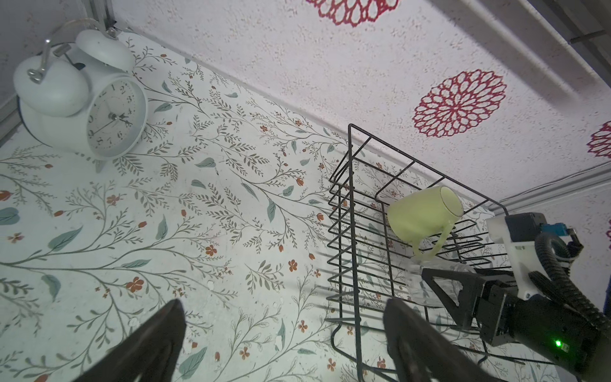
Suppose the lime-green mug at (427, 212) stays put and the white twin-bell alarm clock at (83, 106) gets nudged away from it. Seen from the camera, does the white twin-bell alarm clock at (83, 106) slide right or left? left
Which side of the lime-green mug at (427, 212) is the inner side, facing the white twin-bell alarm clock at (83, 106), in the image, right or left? left
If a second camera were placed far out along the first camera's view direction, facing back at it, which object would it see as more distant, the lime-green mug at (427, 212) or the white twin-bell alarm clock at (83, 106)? the white twin-bell alarm clock
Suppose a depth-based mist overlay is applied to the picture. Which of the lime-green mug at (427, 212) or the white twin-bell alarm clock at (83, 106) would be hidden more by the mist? the lime-green mug
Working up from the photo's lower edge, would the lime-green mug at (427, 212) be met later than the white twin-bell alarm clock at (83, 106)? no
